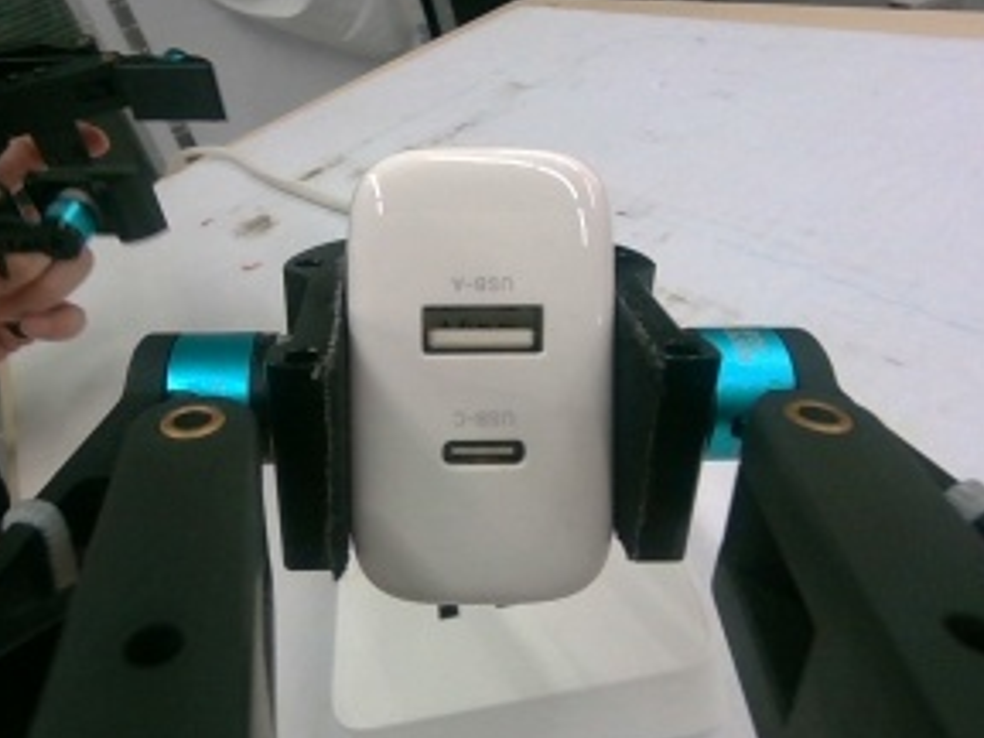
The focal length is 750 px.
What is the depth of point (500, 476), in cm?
9.8
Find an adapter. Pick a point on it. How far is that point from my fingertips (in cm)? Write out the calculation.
Where the fingertips would meet: at (461, 383), depth: about 11.2 cm
Adapter: at (480, 244), depth: about 9.6 cm
Ahead = object depth - fingertip depth = 9.6 - 11.2 = -1.6 cm
Right of the fingertips: about 0.1 cm
Down from the fingertips: about -1.9 cm
Total distance = sqrt(ahead^2 + right^2 + down^2) = sqrt((-1.6)^2 + 0.1^2 + (-1.9)^2) = 2.5 cm
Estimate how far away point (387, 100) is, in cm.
59.4
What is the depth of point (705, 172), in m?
0.353
